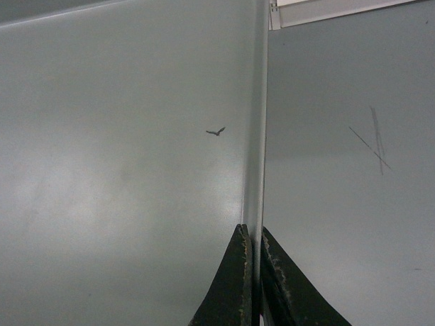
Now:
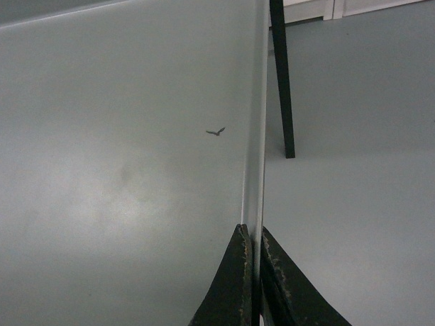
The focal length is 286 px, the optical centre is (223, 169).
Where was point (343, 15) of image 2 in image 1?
[281, 26]
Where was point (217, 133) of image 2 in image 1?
moved
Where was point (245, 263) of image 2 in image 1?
on the gripper
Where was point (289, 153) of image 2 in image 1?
hidden
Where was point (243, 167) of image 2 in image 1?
moved
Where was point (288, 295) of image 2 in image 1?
on the gripper
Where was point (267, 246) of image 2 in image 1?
on the gripper
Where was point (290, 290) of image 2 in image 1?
on the gripper
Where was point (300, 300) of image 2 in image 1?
on the gripper
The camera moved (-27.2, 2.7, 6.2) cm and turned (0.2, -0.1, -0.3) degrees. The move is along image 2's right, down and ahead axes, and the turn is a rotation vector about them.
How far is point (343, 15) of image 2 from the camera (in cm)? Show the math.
In image 1: (281, 26)
Lens distortion: small
Corrected for the turn = (281, 26) rotated by (-0.2, 0.1, 0.3) degrees = (282, 28)
Parallax in x = 282 - 343 = -61 px
Pixels from centre = 282 - 223 = 59 px
Depth = (focal length × move right - pixels from centre × move ahead) / parallax = (286 × (-27.2) - 59 × 6.2) / (-61) = (-7779.2 - 365.8) / (-61) = -8145 / (-61) = 133.5 cm
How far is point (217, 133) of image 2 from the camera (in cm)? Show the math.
In image 1: it moved, so can't triangulate
Depth by eye ≈ 12.7 cm
